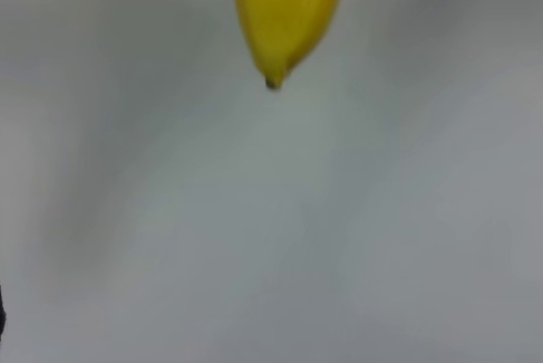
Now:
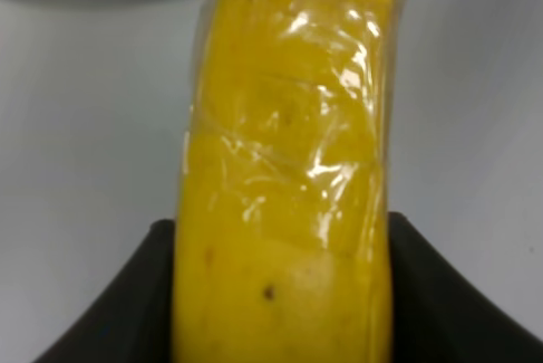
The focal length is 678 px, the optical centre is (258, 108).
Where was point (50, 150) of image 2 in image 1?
[93, 1]
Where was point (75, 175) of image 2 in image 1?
[109, 25]
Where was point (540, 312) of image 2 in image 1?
[448, 195]
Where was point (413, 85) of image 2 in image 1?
[389, 10]
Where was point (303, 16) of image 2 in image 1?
out of view
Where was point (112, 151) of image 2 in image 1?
[143, 12]
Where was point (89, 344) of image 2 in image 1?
on the gripper
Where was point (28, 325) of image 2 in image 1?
[43, 132]
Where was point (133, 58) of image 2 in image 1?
out of view
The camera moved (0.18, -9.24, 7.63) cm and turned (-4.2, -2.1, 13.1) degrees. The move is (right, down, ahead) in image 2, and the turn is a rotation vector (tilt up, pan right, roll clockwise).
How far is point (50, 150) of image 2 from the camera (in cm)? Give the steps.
Same point in image 1: (93, 1)
Lens distortion: small
Without the rotation = (93, 1) rotated by (4.2, 2.1, -13.1) degrees = (91, -11)
Parallax in y = -11 − 150 = -161 px
Pixels from centre = -11 − 108 = -119 px
Depth = (focal length × move down − pixels from centre × move ahead) / parallax = (678 × (-9.24) − (-119) × 7.63) / (-161) = (-6264.72 − (-907.97)) / (-161) = -5356.75 / (-161) = 33.3 cm
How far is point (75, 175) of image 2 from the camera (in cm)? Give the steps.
Same point in image 1: (109, 25)
Lens distortion: small
Without the rotation = (109, 25) rotated by (4.2, 2.1, -13.1) degrees = (113, 9)
Parallax in y = 9 − 175 = -166 px
Pixels from centre = 9 − 108 = -99 px
Depth = (focal length × move down − pixels from centre × move ahead) / parallax = (678 × (-9.24) − (-99) × 7.63) / (-166) = (-6264.72 − (-755.37)) / (-166) = -5509.35 / (-166) = 33.2 cm
